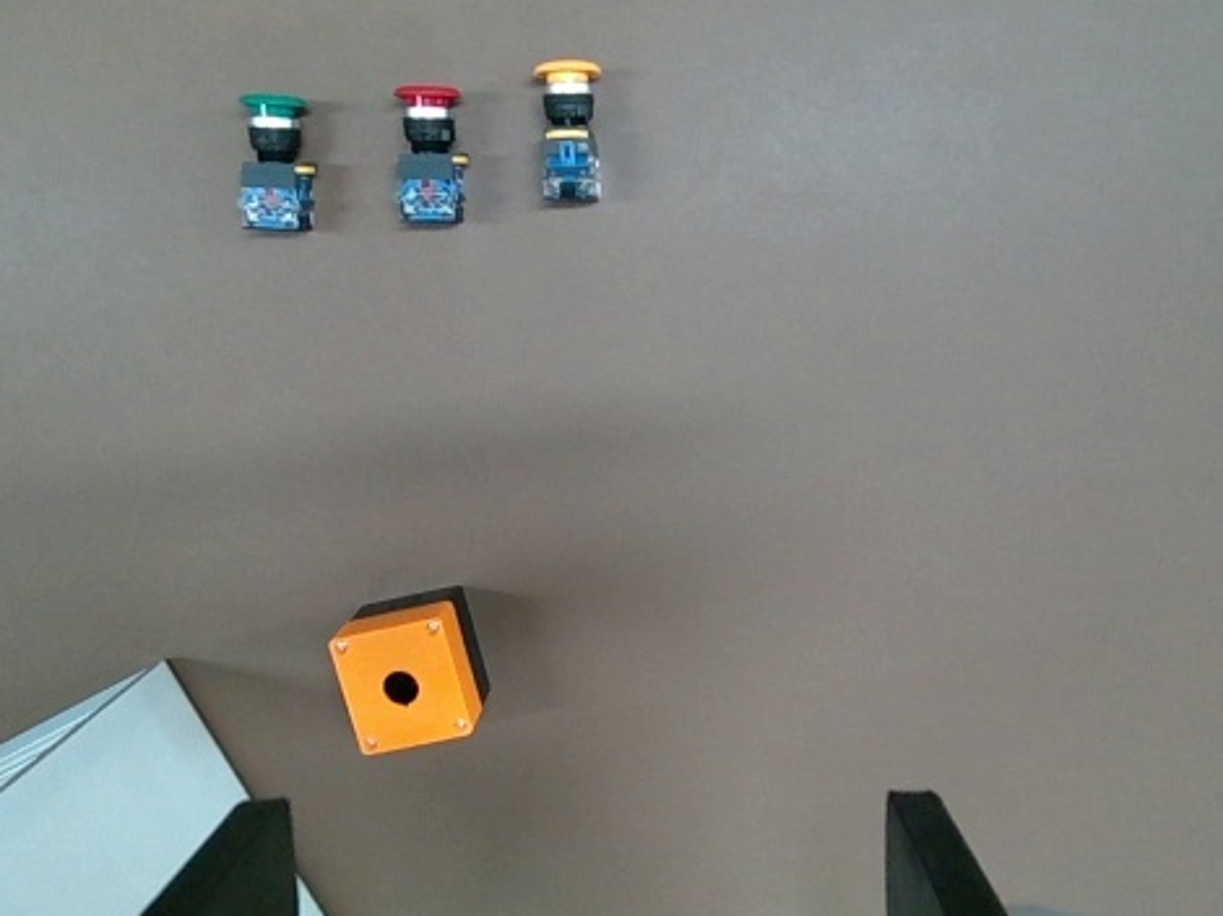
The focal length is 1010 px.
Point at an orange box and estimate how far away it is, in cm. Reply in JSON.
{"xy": [404, 657], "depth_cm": 60.5}
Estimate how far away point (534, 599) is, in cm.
66.4
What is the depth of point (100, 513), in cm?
65.8
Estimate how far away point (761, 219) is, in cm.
61.4
